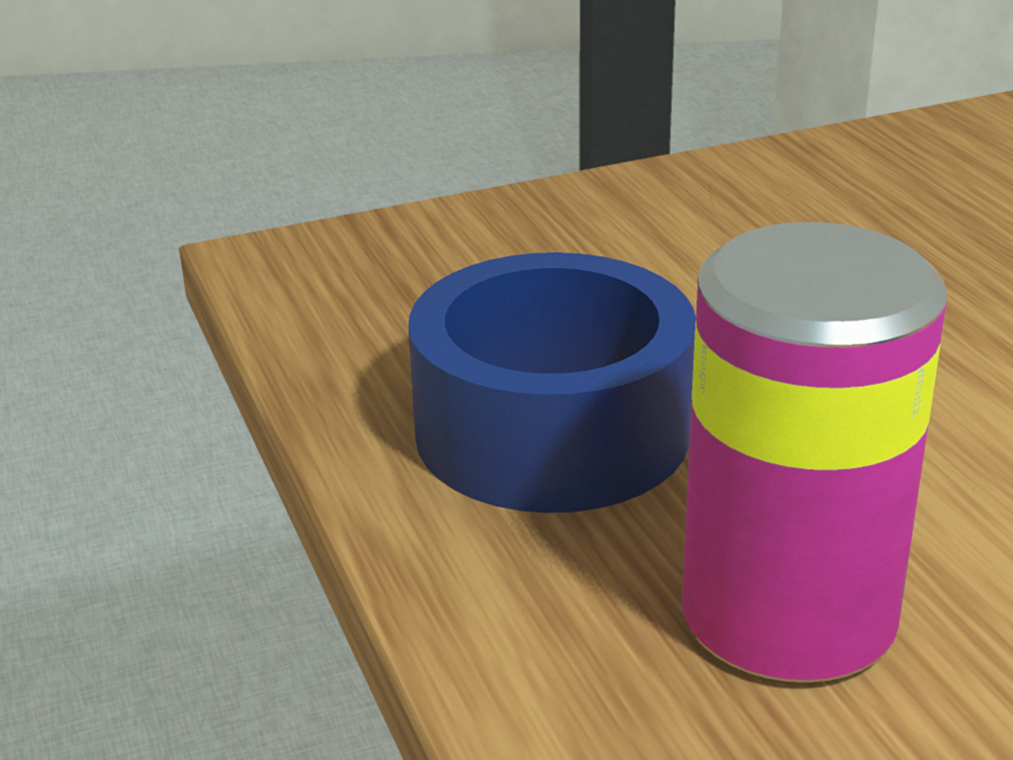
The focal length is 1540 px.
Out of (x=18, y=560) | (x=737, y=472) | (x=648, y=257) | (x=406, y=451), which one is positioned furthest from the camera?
(x=18, y=560)

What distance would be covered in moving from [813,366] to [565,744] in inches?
5.11

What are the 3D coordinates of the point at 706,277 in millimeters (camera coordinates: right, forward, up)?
(54, 415, 28)

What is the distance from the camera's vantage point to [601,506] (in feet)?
1.73

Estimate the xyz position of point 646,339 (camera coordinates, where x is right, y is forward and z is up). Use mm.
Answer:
(51, 566, 15)

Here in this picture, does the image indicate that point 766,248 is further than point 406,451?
No

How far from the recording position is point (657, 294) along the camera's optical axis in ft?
1.83

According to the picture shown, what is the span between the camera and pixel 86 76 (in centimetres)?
284.1

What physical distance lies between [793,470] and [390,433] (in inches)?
7.89

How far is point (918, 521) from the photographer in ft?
1.70

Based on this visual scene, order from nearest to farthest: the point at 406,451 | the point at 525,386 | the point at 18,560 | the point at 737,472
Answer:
the point at 737,472, the point at 525,386, the point at 406,451, the point at 18,560

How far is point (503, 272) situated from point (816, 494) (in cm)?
19.6

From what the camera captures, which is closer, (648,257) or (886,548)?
(886,548)

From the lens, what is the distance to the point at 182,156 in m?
2.52

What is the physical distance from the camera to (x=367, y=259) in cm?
69.1

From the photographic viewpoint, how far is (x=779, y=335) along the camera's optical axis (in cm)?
39.2

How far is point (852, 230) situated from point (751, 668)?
130mm

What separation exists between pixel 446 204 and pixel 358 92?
81.21 inches

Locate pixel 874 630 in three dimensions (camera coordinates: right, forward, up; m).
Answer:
(0.106, 0.446, -0.073)

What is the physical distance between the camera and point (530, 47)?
2903 mm

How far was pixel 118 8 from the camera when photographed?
2804mm

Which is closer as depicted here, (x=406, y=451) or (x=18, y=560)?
(x=406, y=451)

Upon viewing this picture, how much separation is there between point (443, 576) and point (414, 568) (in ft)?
0.04
